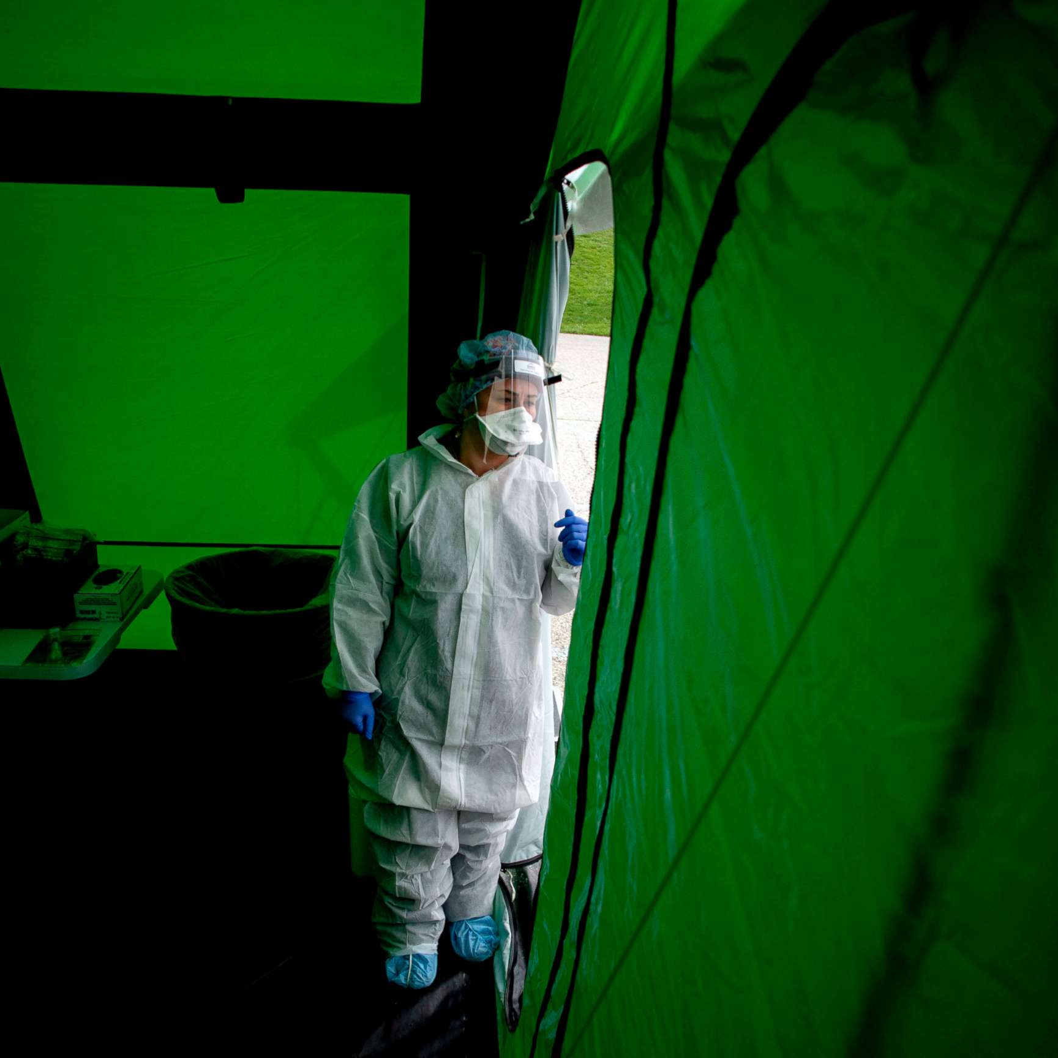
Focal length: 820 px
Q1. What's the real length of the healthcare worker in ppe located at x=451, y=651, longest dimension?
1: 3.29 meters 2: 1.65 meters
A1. 2: 1.65 meters

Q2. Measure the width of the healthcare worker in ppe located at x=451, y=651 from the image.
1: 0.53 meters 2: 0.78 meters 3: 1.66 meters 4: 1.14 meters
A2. 1: 0.53 meters

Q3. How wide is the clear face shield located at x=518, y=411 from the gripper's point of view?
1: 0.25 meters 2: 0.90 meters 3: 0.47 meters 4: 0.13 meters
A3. 1: 0.25 meters

